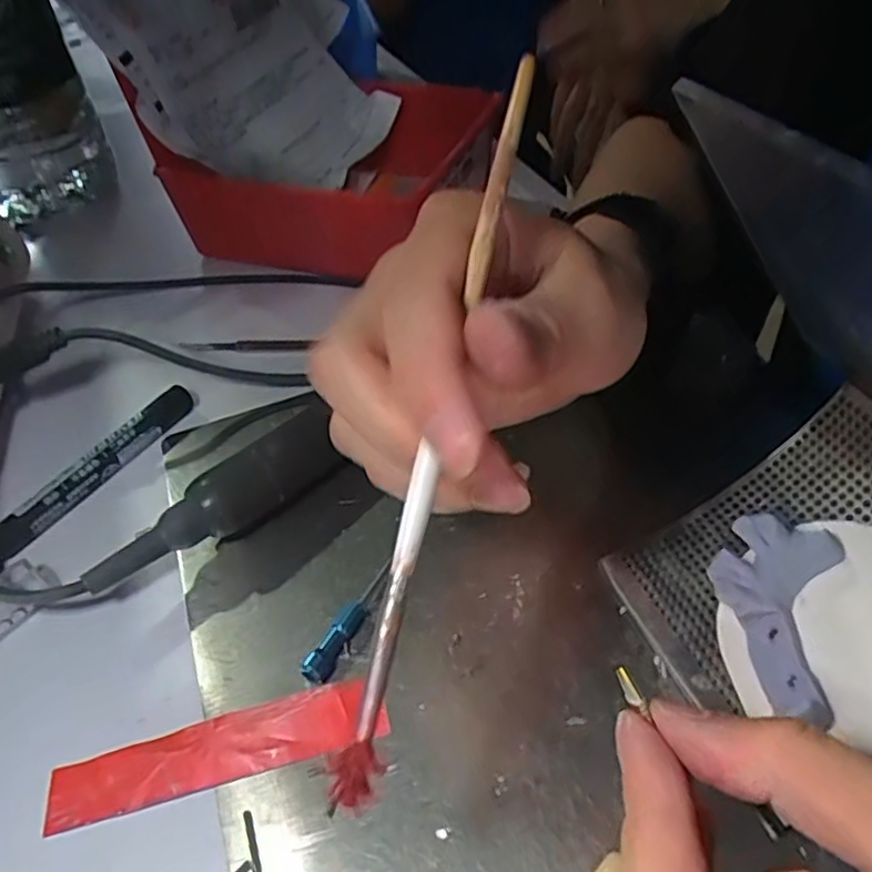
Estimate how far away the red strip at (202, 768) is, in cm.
22.7
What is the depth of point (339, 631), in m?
0.251
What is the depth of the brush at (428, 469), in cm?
16.5
